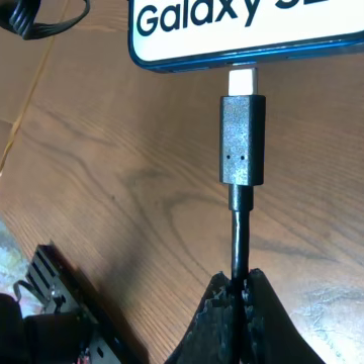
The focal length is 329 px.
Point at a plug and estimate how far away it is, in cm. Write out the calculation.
Position in the image: (243, 141)
Opposite edges: (241, 184), (244, 70)
Size in the image = sqrt((244 - 241)^2 + (184 - 70)^2) = 114 px
Actual size: about 3.1 cm
Depth = focal length * actual size / size in the image = 329 * 3.1 / 114 = 8.9 cm
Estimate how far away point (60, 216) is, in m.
0.55
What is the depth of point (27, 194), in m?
0.66
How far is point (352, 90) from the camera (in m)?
0.29
